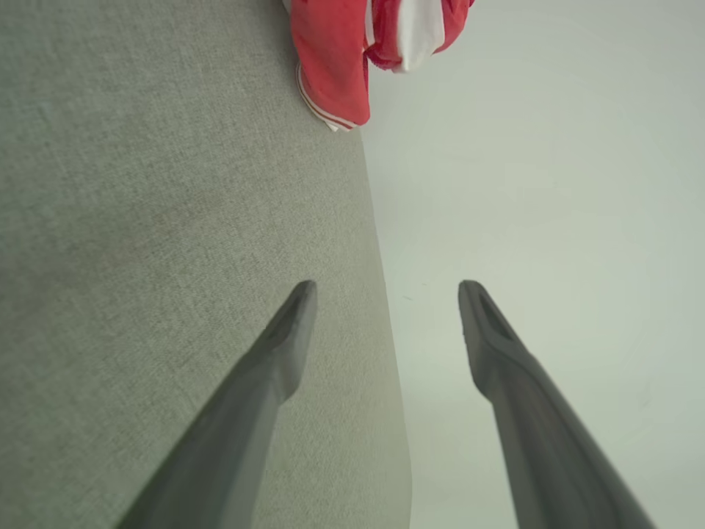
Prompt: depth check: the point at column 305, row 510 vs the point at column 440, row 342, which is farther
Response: The point at column 440, row 342.

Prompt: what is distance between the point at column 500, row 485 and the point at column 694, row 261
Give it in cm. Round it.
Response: 69 centimetres.

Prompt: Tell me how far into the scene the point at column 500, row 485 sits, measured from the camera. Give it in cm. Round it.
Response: 88 centimetres.

